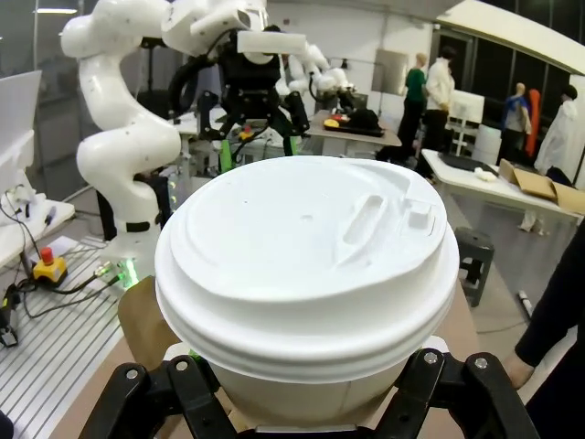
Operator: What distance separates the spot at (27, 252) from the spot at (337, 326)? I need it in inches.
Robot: About 39.7 in, straight-line.
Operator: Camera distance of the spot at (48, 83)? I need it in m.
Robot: About 2.574 m from the camera.
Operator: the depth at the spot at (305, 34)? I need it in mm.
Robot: Close to 5235 mm.
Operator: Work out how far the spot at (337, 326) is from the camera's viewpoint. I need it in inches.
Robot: I'd estimate 2.6 in.
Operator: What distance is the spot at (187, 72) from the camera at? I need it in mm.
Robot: Around 415 mm.
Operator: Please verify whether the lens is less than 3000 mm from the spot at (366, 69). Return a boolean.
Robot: false
